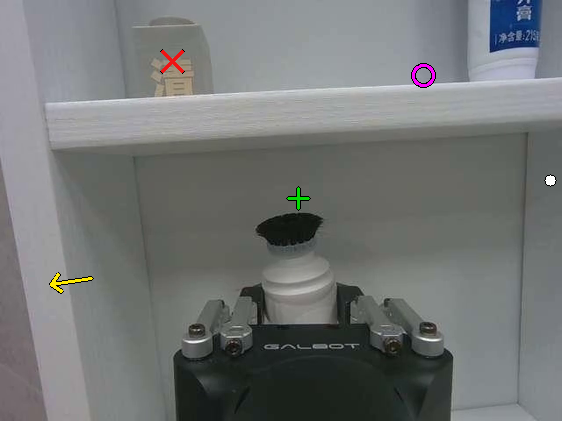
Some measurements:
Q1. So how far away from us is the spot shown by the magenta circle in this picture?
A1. 21.0 centimetres

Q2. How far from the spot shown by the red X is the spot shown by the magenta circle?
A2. 14.8 centimetres

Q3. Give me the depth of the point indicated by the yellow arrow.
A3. 13.0 centimetres

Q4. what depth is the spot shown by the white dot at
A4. 20.3 centimetres

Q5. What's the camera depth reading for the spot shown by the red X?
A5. 15.7 centimetres

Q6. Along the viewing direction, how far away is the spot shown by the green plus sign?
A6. 21.5 centimetres

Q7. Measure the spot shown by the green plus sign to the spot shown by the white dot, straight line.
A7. 15.0 centimetres

